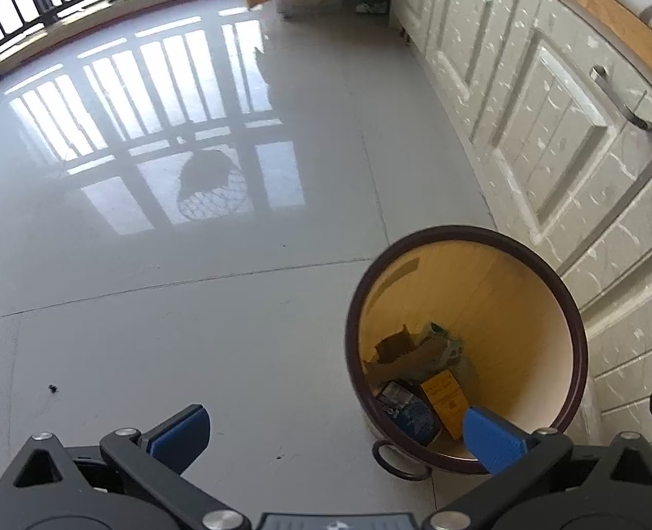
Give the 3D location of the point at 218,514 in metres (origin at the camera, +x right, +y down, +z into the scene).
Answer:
(-0.020, 0.044, 0.057)

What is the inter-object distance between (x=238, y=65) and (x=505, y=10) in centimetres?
78.6

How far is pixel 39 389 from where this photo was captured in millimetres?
560

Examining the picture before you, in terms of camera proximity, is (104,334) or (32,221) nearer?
(104,334)

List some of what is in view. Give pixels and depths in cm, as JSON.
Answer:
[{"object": "tiled floor", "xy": [157, 251], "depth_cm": 69.5}, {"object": "round trash bin", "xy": [565, 303], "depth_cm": 34.1}]

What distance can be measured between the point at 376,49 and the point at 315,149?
0.490 m

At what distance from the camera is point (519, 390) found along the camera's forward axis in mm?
420

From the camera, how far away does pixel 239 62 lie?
1025 mm

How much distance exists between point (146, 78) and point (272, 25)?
17.98 inches

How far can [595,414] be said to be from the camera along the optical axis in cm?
37.8

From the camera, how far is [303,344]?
59.3 centimetres

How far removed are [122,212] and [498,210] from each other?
756 mm

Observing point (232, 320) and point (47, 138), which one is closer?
point (232, 320)

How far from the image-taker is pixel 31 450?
69 mm

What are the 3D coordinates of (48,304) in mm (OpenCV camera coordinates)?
(-581, 60, 650)

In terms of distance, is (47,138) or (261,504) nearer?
(261,504)

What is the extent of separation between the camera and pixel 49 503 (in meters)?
0.049

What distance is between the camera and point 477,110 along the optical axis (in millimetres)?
648
